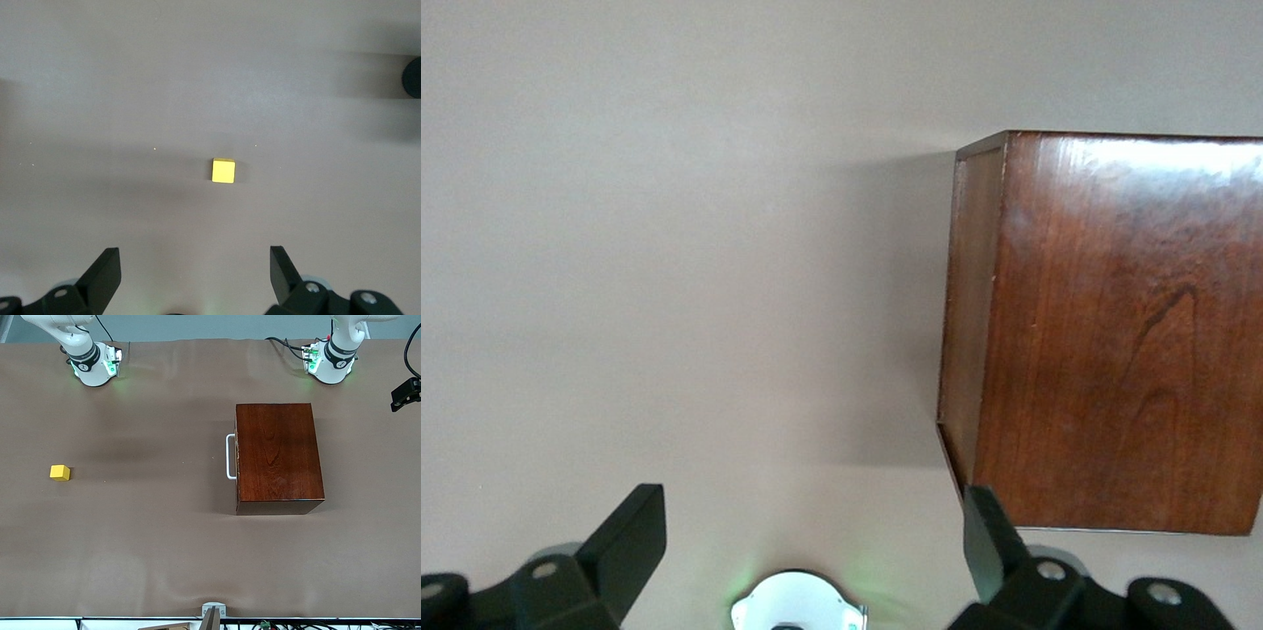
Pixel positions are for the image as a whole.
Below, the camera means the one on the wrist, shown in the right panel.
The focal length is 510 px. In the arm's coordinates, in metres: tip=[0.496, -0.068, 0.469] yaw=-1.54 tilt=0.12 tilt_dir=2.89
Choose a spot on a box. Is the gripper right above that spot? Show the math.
Box: at (1114, 327)
Spot straight below the gripper: (851, 291)
Offset right in the image ≈ 0.220 m
Offset up in the image ≈ 0.000 m
Image right, in the arm's axes = (cos(yaw), sin(yaw)) = (cos(-1.54), sin(-1.54)) = (0.031, -1.000)
Image up, in the arm's axes = (-sin(yaw), cos(yaw)) = (1.000, 0.031)
Move = offset right · image right + offset up · image up = 0.220 · (0.031, -1.000) + 0.000 · (1.000, 0.031) = (0.007, -0.220) m
Goal = tip + move = (0.496, -0.068) + (0.007, -0.220) = (0.503, -0.288) m
Length of the move = √(0.007² + (-0.220)²) = 0.220 m
Lined up (within 0.02 m)? 0.220 ≥ 0.02, so no
